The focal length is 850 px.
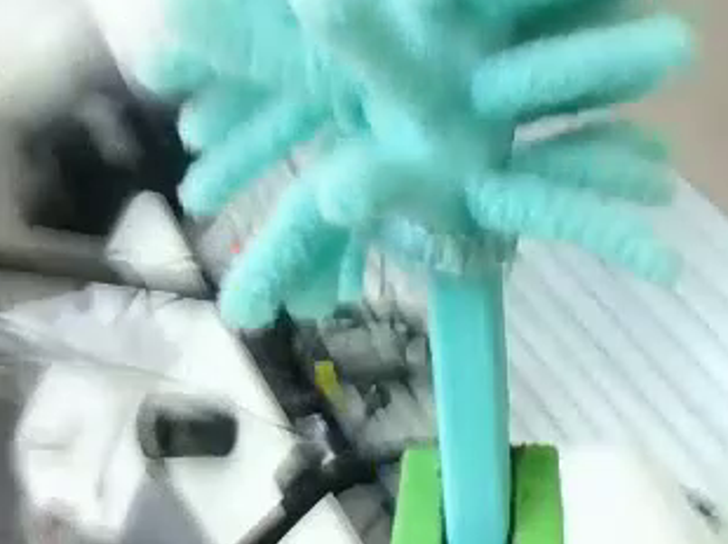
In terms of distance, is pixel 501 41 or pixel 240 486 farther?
pixel 240 486

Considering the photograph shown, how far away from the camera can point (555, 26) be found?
0.297 feet

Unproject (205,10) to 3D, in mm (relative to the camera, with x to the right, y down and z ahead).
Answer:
(-19, -31, 97)

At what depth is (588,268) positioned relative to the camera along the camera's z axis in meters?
0.827

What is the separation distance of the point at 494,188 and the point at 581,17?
22mm

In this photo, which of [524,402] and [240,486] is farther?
[240,486]

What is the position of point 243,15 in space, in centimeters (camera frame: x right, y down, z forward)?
(-1.5, -3.0, 9.6)

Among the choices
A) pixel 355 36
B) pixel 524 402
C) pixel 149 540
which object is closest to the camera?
pixel 355 36

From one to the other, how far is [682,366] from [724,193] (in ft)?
0.688

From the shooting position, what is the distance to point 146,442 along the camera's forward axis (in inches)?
38.46

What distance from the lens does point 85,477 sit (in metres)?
1.246

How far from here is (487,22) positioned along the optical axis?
89 millimetres

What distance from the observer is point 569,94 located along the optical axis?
0.295 feet

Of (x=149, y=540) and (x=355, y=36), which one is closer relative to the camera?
(x=355, y=36)

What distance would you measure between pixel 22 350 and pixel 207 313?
0.243 m

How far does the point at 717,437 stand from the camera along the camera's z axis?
705 millimetres

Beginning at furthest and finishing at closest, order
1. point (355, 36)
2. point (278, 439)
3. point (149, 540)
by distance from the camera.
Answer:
point (149, 540) → point (278, 439) → point (355, 36)

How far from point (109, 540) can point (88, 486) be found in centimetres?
16.7

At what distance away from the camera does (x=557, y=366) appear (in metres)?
0.838

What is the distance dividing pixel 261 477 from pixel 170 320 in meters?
0.272

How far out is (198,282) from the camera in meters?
1.104

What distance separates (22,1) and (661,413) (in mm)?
799

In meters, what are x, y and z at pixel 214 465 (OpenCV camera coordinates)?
(-0.188, 0.239, 1.031)
